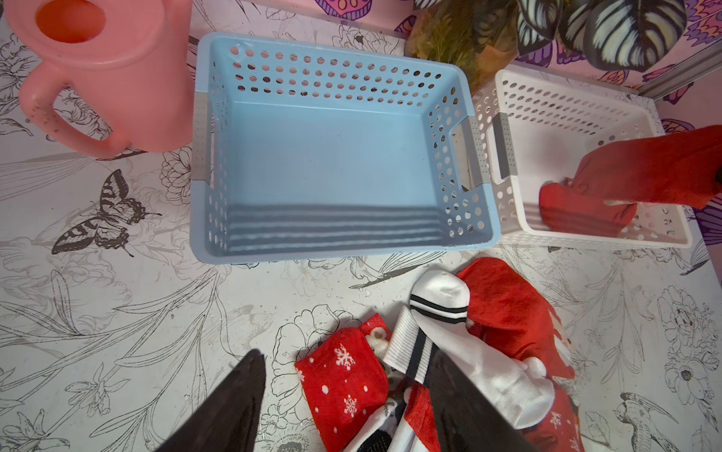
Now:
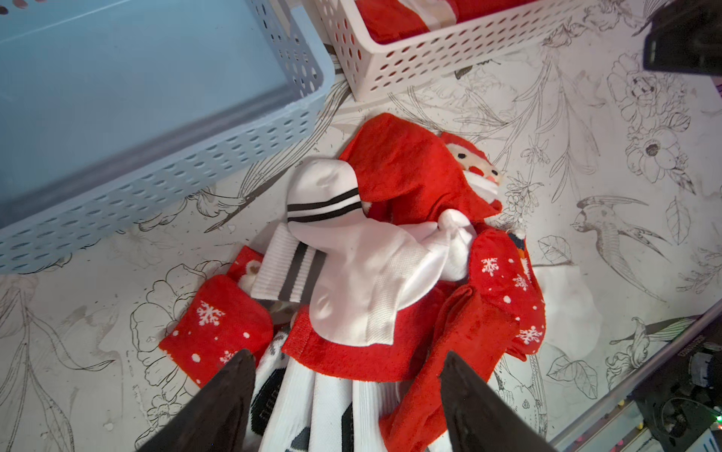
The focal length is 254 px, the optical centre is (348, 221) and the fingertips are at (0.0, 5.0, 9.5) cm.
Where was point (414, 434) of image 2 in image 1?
out of view
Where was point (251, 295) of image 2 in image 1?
[383, 359]
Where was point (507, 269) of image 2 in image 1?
[566, 428]
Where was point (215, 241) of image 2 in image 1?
[353, 298]
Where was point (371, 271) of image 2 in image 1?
[495, 389]
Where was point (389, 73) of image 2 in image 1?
[517, 238]
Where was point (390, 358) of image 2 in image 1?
out of view
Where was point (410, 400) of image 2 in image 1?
out of view
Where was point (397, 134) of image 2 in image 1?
[510, 282]
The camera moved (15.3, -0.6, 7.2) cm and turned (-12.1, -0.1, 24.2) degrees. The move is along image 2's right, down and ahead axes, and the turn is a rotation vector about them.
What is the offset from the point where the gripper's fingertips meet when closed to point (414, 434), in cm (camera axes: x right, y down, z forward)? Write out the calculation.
Same point in image 1: out of view, so can't triangulate
Estimated depth ≈ 19.4 cm
Right of the camera ≈ 5.1 cm
Down from the camera ≈ 15.3 cm
From the fingertips = (right, down, depth) − fingertips = (5.1, 15.3, 19.4) − (0.0, 5.0, 9.5) = (5.1, 10.3, 9.9) cm
If I closed now, would that point be between the fingertips? no
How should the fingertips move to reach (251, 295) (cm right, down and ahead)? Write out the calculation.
Same point in image 1: (383, 359)
Lens distortion: small
Without the rotation = (383, 359) rotated by (12.1, 0.1, -24.2) degrees = (420, 274)
Parallax in x = 420 − 251 = 169 px
Pixels from centre = 420 − 348 = 72 px
Depth = (focal length × move right − pixels from centre × move ahead) ÷ parallax = (254 × 15.3 − 72 × 7.2) ÷ 169 = (3886.2 − 518.4) ÷ 169 = 3367.8 ÷ 169 = 19.9 cm
Right of the camera ≈ -7.6 cm
Down from the camera ≈ 5.5 cm
From the fingertips = (right, down, depth) − fingertips = (-7.6, 5.5, 19.9) − (0.0, 5.0, 9.5) = (-7.6, 0.5, 10.4) cm
If I closed now, would that point be between the fingertips? no
